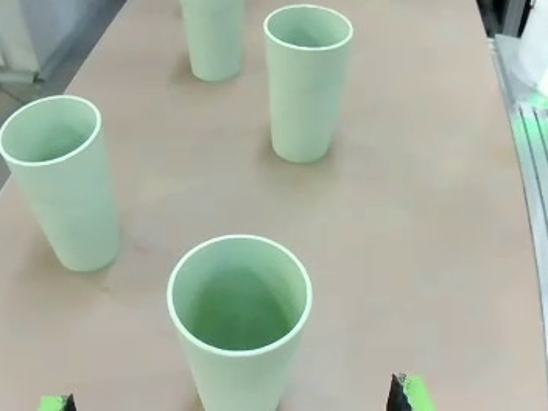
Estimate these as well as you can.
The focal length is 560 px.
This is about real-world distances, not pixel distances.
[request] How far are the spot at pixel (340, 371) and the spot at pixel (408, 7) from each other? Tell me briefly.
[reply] About 68 cm, straight-line.
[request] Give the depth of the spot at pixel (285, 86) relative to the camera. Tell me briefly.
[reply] 57 cm, roughly.
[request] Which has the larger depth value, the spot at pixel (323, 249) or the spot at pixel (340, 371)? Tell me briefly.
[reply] Probably the spot at pixel (323, 249).
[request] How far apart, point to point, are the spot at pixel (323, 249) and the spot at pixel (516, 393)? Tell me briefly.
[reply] Estimated: 24 cm.
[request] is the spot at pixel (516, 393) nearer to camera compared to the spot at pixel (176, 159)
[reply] Yes.
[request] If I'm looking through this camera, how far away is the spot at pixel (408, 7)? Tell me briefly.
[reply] Looks like 92 cm.
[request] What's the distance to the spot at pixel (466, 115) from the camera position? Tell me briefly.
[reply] It's 72 cm away.
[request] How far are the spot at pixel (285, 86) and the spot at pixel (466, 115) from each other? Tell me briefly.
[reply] roughly 29 cm
